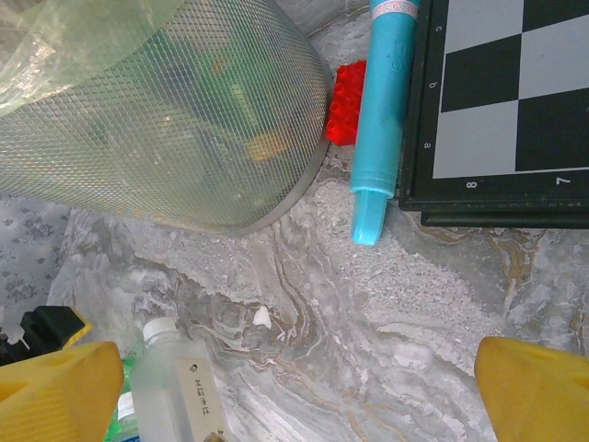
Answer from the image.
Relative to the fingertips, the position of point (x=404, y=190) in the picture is higher.
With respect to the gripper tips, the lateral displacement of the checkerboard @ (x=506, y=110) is 11 cm to the right.
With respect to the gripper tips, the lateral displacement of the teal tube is 6 cm to the right.
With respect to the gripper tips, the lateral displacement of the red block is 4 cm to the right.
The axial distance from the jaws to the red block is 23 cm.
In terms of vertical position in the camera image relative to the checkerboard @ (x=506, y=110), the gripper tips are further down.
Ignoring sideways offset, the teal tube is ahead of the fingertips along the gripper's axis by 19 cm.
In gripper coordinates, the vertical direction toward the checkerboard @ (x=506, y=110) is up.
